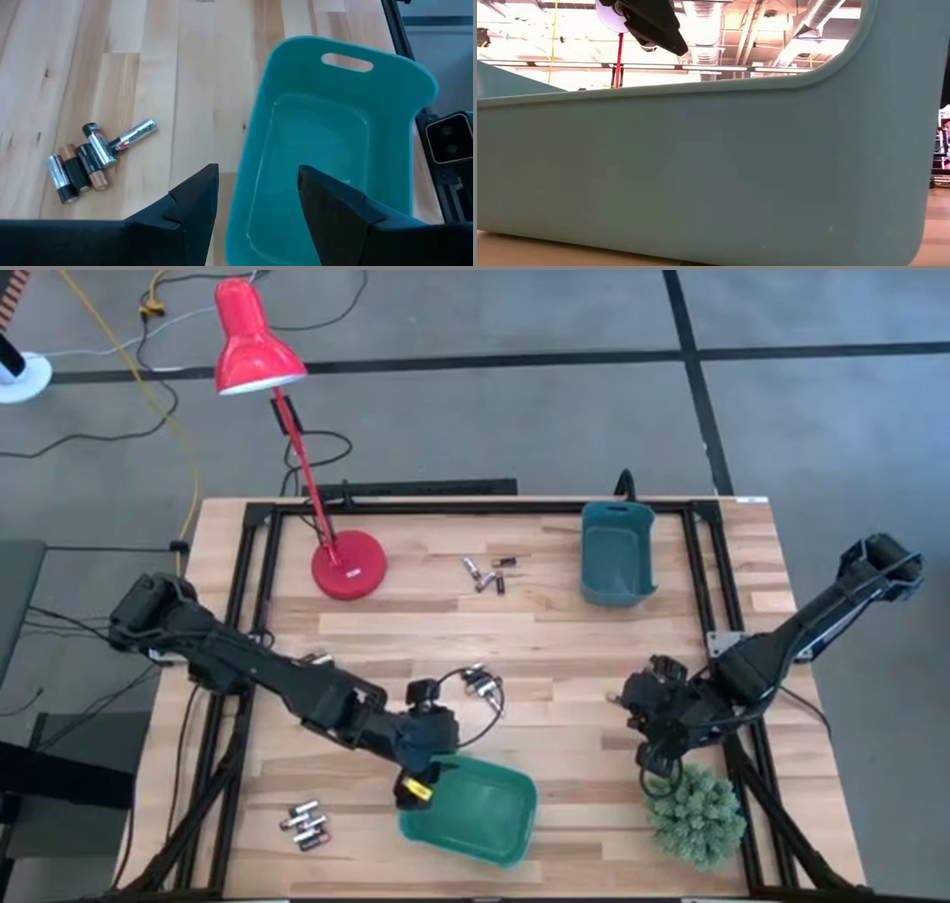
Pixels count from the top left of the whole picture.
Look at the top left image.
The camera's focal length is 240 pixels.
Question: Exercise: find the lateral displacement from the fingertips to the batteries @ x=81, y=158.
Answer: left: 163 millimeters

Question: How far does the hand need to go straight ahead to be even with the batteries @ x=81, y=158?
Answer: about 111 millimeters

